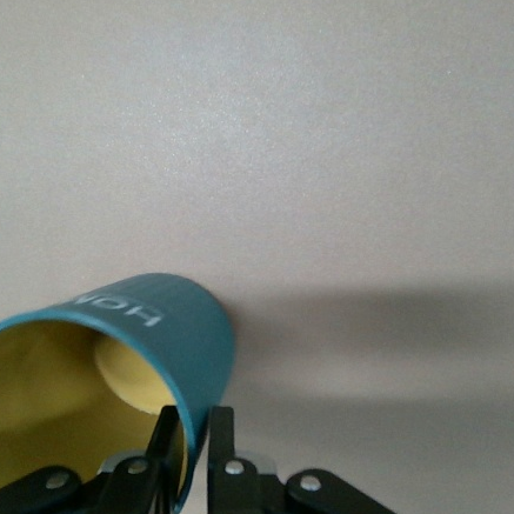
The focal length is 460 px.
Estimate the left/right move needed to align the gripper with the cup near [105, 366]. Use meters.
left: 0.053

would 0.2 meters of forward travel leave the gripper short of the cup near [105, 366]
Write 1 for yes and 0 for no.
0

